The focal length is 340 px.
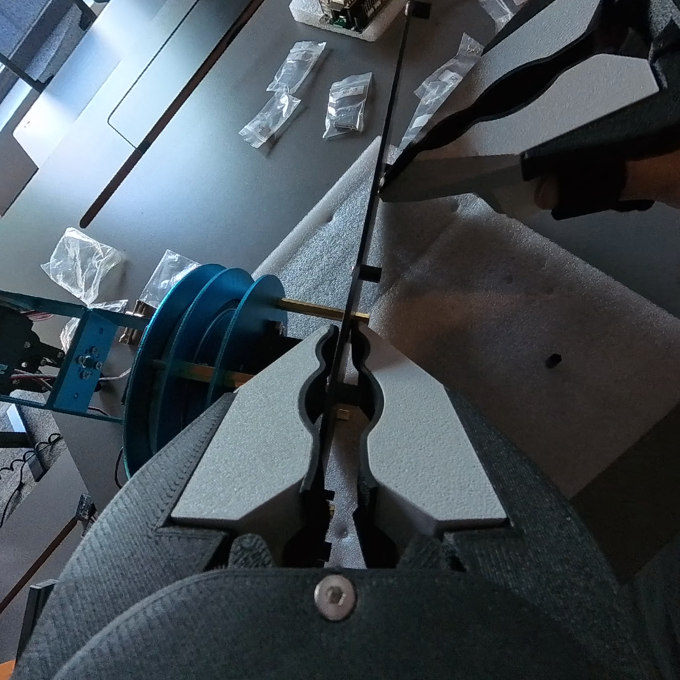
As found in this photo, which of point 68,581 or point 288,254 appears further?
point 288,254

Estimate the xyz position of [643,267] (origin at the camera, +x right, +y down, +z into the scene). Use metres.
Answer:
(0.184, -0.042, 0.207)

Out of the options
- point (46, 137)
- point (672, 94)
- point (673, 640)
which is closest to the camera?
point (672, 94)

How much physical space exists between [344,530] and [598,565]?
0.650 ft

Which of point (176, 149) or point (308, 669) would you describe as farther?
point (176, 149)

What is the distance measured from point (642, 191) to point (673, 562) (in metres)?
0.222

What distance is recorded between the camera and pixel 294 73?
0.363 m

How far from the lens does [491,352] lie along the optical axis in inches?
8.76

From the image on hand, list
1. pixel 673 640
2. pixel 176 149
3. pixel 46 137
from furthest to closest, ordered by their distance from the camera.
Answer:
pixel 46 137 → pixel 176 149 → pixel 673 640

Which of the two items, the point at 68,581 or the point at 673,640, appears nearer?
the point at 68,581

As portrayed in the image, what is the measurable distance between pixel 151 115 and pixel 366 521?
516mm

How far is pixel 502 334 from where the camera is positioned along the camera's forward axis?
0.223 metres

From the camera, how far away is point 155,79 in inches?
18.17

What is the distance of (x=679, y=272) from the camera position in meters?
0.200

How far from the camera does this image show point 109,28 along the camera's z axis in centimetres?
139.9

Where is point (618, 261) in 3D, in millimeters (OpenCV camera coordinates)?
(173, -47, 213)

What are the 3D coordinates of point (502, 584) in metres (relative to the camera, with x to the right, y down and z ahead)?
(0.026, 0.039, 0.052)

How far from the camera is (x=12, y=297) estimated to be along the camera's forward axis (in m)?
0.190

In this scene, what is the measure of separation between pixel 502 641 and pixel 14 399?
23.1 cm

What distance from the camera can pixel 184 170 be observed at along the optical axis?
0.393 meters

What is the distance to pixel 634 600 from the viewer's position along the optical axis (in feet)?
0.729

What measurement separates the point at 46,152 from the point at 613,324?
1824mm

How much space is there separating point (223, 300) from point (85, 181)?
1.480ft
